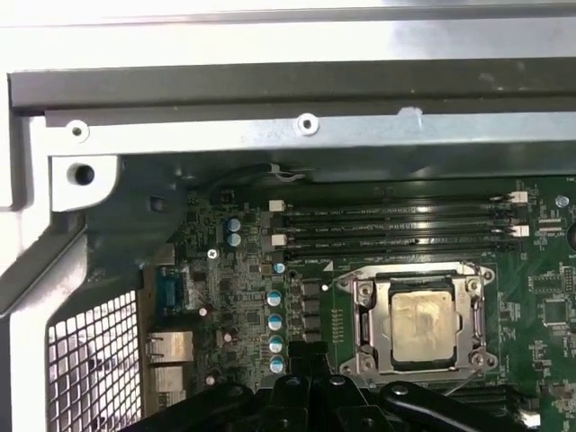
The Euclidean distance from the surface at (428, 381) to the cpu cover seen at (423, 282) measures 6cm.
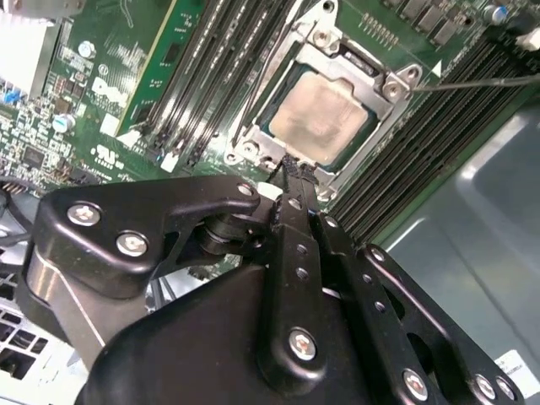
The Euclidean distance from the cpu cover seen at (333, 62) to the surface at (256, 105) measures 5cm.
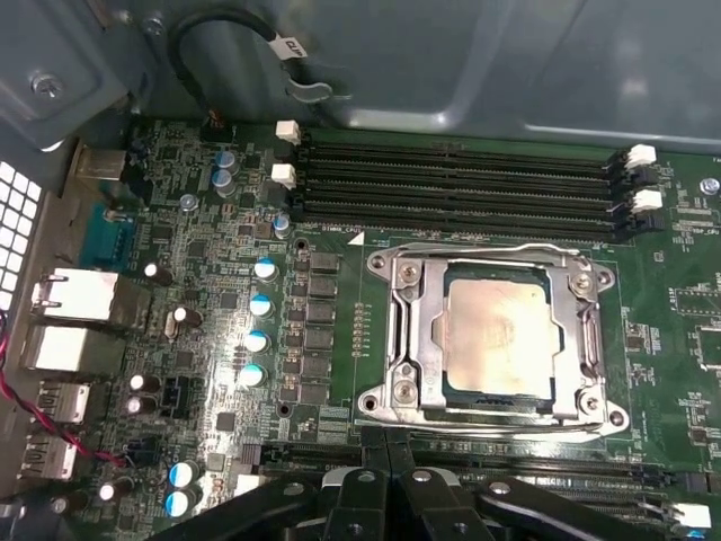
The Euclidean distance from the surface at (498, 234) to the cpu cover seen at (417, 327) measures 5cm.
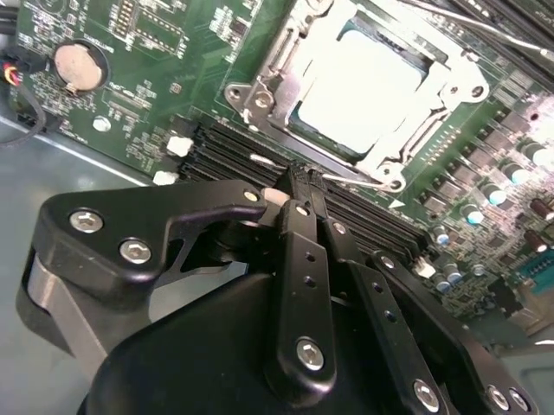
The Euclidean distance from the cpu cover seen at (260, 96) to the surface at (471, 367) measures 13cm.
